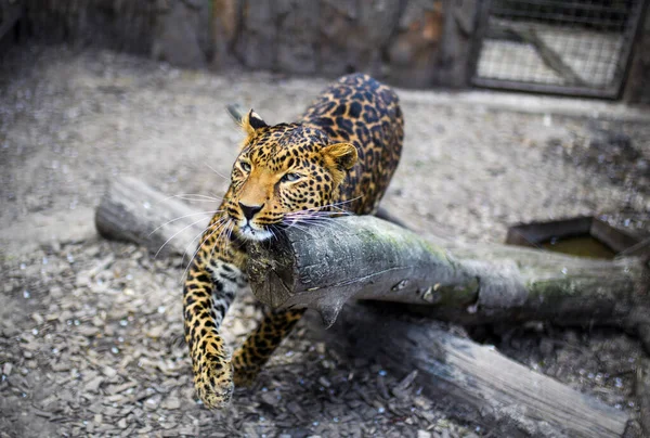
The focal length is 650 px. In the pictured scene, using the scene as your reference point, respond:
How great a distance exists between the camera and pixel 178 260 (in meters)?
5.10

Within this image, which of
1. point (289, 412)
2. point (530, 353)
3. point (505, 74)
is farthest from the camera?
point (505, 74)

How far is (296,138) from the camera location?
10.8 ft

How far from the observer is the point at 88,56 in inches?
377

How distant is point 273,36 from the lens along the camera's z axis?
9.80 m

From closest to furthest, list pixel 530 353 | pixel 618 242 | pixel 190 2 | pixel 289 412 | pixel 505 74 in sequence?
pixel 289 412 → pixel 530 353 → pixel 618 242 → pixel 190 2 → pixel 505 74

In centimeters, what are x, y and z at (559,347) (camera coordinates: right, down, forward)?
(175, 96, 482)

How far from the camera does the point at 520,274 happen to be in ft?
15.1

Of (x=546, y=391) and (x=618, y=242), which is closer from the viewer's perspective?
(x=546, y=391)

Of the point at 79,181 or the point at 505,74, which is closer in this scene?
the point at 79,181

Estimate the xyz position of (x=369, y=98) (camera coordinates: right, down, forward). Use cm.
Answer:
(33, -88, 469)

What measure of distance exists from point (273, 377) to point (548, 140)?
20.4ft

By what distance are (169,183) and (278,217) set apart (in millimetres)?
4058

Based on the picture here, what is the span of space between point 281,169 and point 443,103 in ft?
23.2

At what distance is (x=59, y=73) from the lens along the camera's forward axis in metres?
8.95

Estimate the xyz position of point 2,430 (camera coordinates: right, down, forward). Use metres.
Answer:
(-1.70, 1.11, 3.40)

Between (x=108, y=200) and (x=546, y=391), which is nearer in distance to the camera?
(x=546, y=391)

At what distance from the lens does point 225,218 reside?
3357 mm

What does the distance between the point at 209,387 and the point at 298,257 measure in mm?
865

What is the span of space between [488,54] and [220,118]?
6.16m

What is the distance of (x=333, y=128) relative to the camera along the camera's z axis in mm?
4234

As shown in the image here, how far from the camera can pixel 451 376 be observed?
13.0 ft

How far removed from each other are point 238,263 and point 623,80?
882 cm
